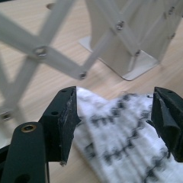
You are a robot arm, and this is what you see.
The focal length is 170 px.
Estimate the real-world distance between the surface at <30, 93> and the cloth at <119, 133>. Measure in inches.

5.2

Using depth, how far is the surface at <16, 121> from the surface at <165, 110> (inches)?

5.0

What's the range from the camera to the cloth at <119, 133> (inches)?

7.3

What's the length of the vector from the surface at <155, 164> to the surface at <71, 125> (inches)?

4.8

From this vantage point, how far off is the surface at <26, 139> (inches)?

2.5

